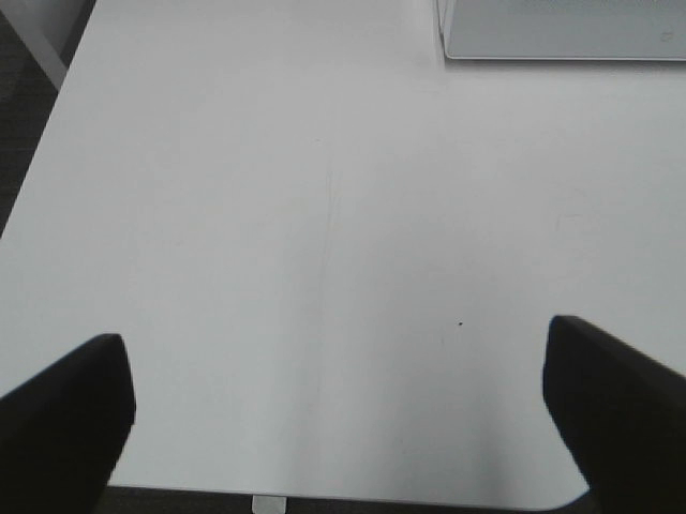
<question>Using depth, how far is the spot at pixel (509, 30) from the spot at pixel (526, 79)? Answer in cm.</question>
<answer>roughly 5.3 cm</answer>
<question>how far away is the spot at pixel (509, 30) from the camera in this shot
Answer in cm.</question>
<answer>roughly 44.3 cm</answer>
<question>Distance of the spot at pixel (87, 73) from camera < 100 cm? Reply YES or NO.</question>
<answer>YES</answer>
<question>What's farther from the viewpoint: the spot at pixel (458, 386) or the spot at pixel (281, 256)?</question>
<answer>the spot at pixel (281, 256)</answer>
